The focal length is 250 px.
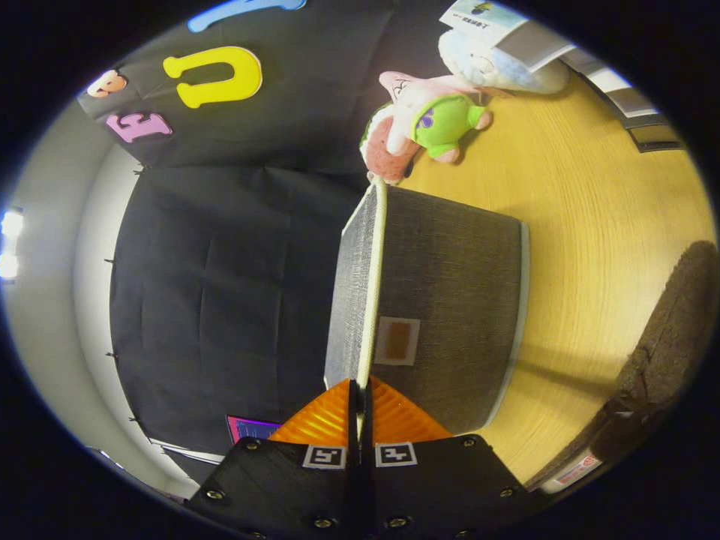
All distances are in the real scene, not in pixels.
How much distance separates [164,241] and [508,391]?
1331 millimetres

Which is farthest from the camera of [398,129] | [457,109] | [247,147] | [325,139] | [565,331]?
[247,147]

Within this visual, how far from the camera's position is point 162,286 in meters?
0.861

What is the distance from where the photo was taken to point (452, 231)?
7.30 inches

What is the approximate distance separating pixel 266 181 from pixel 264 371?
98.2 centimetres

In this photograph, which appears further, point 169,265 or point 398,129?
point 169,265

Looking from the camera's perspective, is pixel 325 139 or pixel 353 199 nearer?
pixel 325 139

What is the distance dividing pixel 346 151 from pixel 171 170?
99.1cm

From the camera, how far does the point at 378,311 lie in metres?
0.163

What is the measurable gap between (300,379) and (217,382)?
15.14 inches

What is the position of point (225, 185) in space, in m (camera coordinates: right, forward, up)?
(-0.646, 0.995, 0.472)

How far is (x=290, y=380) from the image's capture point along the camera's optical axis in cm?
92.4

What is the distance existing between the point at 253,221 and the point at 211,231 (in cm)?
20.7

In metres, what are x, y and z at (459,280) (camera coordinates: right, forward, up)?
(0.078, 0.183, -0.009)

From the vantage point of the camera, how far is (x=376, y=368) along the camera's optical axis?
160 mm

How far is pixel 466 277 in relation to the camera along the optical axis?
7.30 inches

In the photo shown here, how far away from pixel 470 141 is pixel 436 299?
327 mm

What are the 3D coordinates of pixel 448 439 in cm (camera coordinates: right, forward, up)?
(3.2, 6.4, -6.9)

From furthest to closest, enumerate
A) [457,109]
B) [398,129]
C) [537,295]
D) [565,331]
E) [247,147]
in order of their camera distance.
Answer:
[247,147] > [398,129] > [457,109] > [537,295] > [565,331]

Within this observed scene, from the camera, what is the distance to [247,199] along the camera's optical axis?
1.011 metres

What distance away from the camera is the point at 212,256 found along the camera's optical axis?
3.094 feet

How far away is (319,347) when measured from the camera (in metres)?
0.979

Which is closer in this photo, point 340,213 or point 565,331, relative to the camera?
point 565,331
